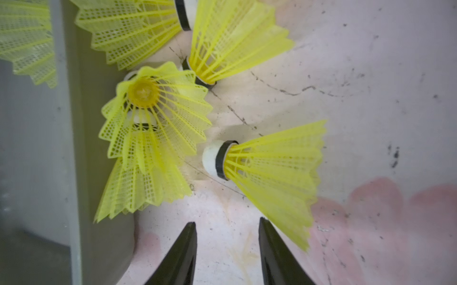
**vertical offset, wrist-cam image, gripper line to the yellow-green shuttlecock seen at (x=131, y=27)
[mm]**
102 mm up

**Looking down from my wrist, is the yellow-green shuttlecock seen at (x=131, y=27) off to my left?**
yes

**What's the remaining forward stroke to the yellow-green shuttlecock seen at (x=131, y=27)? [mm]**
around 58 mm

